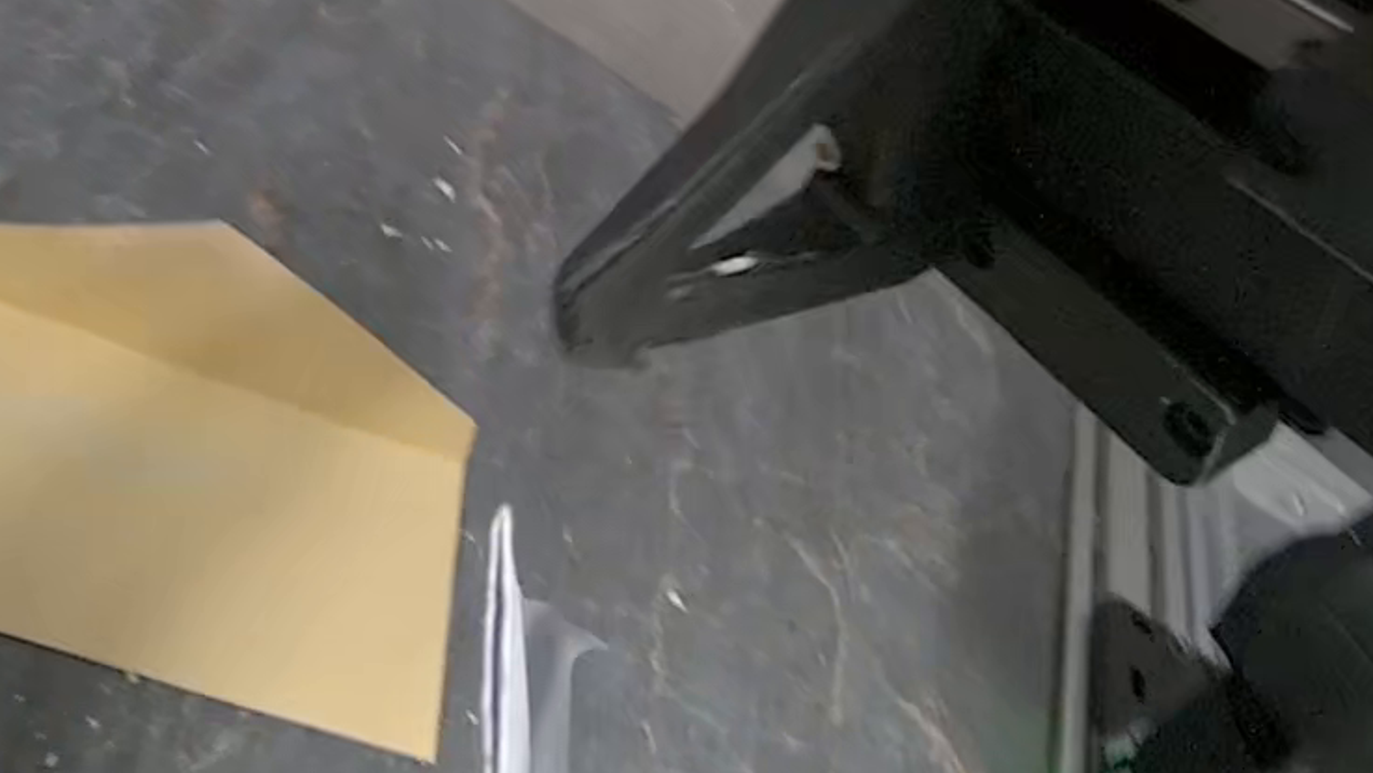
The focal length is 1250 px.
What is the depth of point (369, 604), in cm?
40.4
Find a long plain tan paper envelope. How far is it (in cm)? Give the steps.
Pixel: (75, 436)
Opposite edges: (48, 645), (175, 226)
Apparent span = √((175 - 48)² + (645 - 226)²) = 438 px
Real span ≈ 13.4 cm
Depth = focal length × real span / apparent span = 1250 × 13.4 / 438 = 38.2 cm
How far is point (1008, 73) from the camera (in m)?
0.19
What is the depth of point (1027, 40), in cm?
18.6
